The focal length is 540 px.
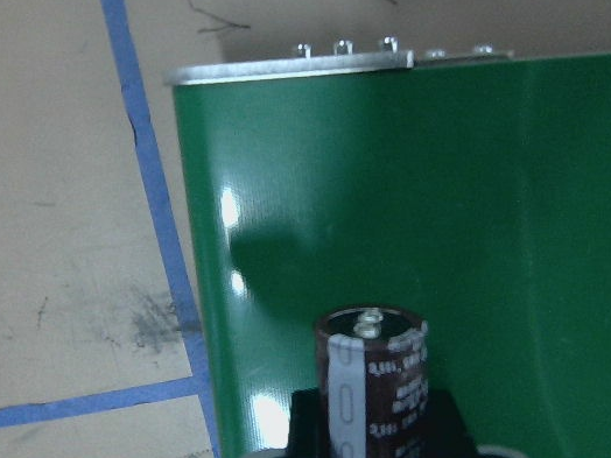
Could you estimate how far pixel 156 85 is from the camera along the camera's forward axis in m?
0.248

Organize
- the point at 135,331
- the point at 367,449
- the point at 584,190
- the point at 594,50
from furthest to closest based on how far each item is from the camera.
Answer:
1. the point at 135,331
2. the point at 594,50
3. the point at 584,190
4. the point at 367,449

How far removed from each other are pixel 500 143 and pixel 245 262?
98mm

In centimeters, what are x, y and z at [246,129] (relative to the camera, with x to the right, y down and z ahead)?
(-2.0, -3.3, 18.2)

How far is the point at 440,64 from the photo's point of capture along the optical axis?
17.8 cm

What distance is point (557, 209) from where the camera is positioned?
0.186 meters

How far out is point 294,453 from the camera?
0.401 ft

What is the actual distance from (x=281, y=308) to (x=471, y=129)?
0.299 feet

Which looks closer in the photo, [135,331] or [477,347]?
[477,347]

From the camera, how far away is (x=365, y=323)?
0.484ft

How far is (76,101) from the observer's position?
251 mm

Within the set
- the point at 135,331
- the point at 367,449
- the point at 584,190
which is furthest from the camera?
the point at 135,331

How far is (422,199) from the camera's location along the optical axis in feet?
0.611

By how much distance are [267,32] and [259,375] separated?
14.8 cm

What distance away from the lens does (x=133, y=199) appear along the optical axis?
260 millimetres

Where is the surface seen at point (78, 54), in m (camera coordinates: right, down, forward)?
(-0.102, -0.079, 0.246)

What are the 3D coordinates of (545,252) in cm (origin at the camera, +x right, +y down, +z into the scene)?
(8.6, 0.8, 18.9)

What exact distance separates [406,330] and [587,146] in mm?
97

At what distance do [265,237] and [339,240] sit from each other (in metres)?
0.026

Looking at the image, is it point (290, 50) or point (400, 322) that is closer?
point (400, 322)

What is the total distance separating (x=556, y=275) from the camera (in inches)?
7.50

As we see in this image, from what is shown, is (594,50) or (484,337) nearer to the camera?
(484,337)

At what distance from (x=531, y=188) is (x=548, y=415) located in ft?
0.288
